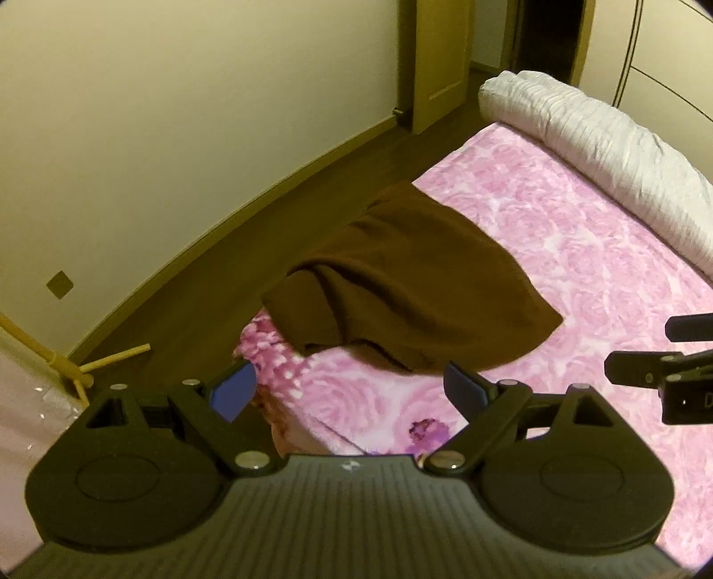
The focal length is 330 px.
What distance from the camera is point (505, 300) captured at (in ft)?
1.50

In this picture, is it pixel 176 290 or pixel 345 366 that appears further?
pixel 176 290

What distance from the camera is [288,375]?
43.6 centimetres

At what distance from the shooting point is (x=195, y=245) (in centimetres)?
113.3

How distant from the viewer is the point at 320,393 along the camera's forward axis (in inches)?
16.53

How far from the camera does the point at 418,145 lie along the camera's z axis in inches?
58.11

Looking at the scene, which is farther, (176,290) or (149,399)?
(176,290)

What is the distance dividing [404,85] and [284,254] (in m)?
1.02

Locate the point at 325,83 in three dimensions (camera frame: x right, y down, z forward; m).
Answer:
(-0.101, -0.772, 1.111)

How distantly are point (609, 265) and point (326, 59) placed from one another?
1142 millimetres

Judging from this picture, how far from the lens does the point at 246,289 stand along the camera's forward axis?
1091 mm

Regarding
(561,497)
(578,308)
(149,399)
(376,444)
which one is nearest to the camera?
(561,497)

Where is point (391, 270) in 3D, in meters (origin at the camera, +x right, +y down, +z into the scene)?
(0.059, -0.018, 0.495)

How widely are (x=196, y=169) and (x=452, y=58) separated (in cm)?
132.3

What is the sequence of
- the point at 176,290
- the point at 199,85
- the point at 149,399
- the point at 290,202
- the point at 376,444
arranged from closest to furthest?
the point at 149,399 → the point at 376,444 → the point at 199,85 → the point at 176,290 → the point at 290,202

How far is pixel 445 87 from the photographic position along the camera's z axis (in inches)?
57.02

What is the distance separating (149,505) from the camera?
40 mm

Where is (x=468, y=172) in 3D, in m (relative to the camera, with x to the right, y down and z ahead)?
(0.244, -0.232, 0.641)

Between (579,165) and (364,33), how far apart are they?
98.5 cm

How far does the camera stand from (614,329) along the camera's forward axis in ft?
1.32

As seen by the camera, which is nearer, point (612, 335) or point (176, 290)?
point (612, 335)

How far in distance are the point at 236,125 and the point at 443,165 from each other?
2.355 ft

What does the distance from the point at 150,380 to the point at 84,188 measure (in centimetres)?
64.7
